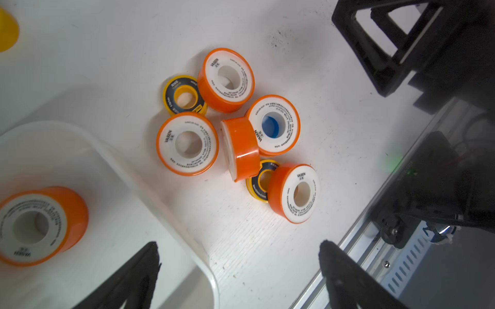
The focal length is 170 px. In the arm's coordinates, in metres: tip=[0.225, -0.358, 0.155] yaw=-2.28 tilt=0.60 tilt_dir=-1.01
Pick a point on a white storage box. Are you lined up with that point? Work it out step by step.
White storage box: at (50, 153)
Spot straight below the gripper: (224, 203)
Error right in the image ≈ -0.203 m
Error up in the image ≈ 0.062 m
Image right, in the arm's axes = (cos(yaw), sin(yaw)) = (cos(-2.28), sin(-2.28)) = (-0.651, -0.759)
Image up, in the arm's axes = (-sin(yaw), cos(yaw)) = (0.759, -0.651)
Move = error right × image right + error up × image up = -0.203 × (-0.651, -0.759) + 0.062 × (0.759, -0.651) = (0.179, 0.114) m
Target = tip + move = (0.225, -0.358) + (0.179, 0.114) = (0.404, -0.244) m
Length of the move = √(0.179² + 0.114²) = 0.212 m
Lined up (within 0.02 m)? 0.212 ≥ 0.02, so no
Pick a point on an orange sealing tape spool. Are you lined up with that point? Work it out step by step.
Orange sealing tape spool: at (45, 217)
Spot straight below the gripper: (224, 203)
Error right in the image ≈ -0.187 m
Error up in the image ≈ -0.003 m
Image right, in the arm's axes = (cos(yaw), sin(yaw)) = (cos(-2.28), sin(-2.28)) = (-0.651, -0.759)
Image up, in the arm's axes = (-sin(yaw), cos(yaw)) = (0.759, -0.651)
Move = error right × image right + error up × image up = -0.187 × (-0.651, -0.759) + (-0.003) × (0.759, -0.651) = (0.119, 0.144) m
Target = tip + move = (0.225, -0.358) + (0.119, 0.144) = (0.344, -0.214) m
Length of the move = √(0.119² + 0.144²) = 0.187 m
Lined up (within 0.02 m)? 0.187 ≥ 0.02, so no
